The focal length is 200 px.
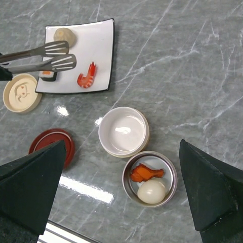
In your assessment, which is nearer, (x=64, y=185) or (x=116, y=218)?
(x=116, y=218)

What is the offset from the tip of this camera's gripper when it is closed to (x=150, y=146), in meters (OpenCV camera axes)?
(0.070, 0.041, 0.327)

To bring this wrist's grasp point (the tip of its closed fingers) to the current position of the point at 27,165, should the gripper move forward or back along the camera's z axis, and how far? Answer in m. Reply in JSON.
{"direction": "back", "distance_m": 0.052}

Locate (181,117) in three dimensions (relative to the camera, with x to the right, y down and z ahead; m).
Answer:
(0.144, -0.010, 0.474)

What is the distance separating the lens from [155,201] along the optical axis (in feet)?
1.33

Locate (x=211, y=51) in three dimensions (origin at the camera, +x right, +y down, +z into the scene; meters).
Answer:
(0.226, -0.175, 0.490)

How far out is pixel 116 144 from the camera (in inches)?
18.85

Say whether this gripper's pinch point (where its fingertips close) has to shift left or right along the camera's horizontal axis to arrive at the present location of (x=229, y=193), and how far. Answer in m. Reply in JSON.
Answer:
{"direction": "right", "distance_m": 0.041}

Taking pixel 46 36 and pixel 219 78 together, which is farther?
pixel 46 36

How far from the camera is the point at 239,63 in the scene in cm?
46.8

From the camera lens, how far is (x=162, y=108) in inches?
19.26

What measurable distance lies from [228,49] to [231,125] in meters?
0.19

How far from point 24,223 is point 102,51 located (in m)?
0.51

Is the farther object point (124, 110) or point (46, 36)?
point (46, 36)

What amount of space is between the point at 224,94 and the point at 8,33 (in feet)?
2.27

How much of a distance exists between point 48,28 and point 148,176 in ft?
1.68

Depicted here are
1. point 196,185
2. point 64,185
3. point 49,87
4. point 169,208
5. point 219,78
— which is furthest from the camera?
point 49,87

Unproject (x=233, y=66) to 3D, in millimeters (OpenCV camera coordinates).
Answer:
(271, -133, 470)

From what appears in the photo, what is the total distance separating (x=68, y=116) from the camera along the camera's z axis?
1.788 ft

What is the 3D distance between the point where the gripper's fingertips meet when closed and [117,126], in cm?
33.9

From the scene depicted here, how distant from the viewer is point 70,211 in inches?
19.24

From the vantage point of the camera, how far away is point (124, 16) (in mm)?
572

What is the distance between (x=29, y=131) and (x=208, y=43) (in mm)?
536

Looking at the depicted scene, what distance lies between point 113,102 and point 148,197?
0.813 ft

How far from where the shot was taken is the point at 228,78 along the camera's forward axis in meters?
0.47

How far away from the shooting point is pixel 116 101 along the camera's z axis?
522 mm

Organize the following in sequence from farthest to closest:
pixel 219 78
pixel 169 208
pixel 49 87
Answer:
pixel 49 87
pixel 219 78
pixel 169 208
